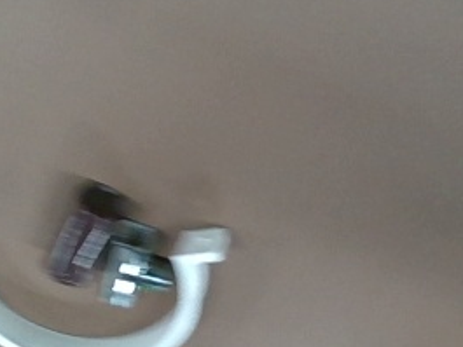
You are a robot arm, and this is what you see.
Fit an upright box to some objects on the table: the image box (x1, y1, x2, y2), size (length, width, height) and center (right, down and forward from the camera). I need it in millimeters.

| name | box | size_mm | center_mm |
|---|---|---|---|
| small metal motor | [47, 181, 175, 309] | [77, 57, 25] | [-75, 47, 409] |

